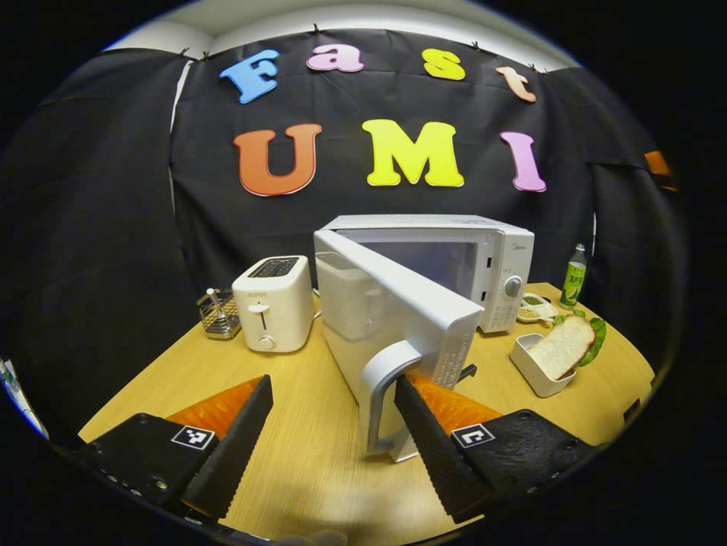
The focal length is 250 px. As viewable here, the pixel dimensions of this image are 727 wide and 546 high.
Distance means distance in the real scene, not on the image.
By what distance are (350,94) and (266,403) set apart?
946 millimetres

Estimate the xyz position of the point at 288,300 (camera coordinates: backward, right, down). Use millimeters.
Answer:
(-382, -124, 52)

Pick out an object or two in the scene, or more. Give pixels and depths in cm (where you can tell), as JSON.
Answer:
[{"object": "small wire rack", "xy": [218, 312]}, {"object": "wooden table", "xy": [303, 425], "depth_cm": 25.2}, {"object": "white microwave oven", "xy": [469, 258], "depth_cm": 44.1}]

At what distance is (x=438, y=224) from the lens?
0.400 meters

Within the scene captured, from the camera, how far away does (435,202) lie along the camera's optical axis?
0.760 metres

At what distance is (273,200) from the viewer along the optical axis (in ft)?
2.288

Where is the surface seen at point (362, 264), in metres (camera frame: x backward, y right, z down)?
(-0.207, -0.001, -0.008)

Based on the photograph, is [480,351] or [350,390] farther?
[480,351]

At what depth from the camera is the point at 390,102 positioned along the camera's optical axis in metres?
0.646

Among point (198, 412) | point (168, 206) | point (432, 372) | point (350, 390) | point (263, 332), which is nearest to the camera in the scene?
point (198, 412)

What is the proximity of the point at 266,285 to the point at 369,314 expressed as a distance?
0.233 metres

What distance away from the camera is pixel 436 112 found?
66.2 cm

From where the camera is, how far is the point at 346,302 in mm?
260

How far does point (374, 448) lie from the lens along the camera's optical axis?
0.522 feet

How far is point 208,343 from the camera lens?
16.35 inches

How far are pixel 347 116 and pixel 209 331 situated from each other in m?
0.826

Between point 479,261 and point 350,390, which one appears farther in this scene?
point 479,261

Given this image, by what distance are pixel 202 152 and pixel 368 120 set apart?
58.7 centimetres
